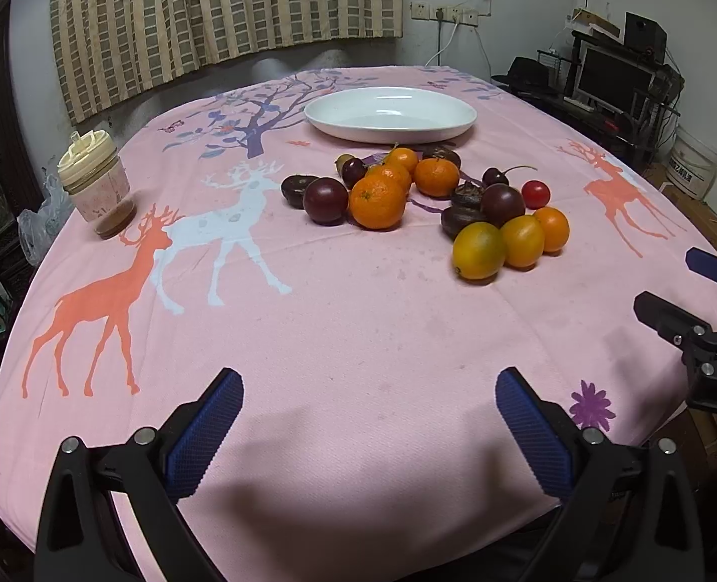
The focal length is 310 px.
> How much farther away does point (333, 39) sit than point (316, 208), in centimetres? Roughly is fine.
69cm
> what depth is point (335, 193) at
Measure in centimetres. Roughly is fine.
24cm
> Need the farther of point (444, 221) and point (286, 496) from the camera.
point (444, 221)
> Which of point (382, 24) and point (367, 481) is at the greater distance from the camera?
point (382, 24)
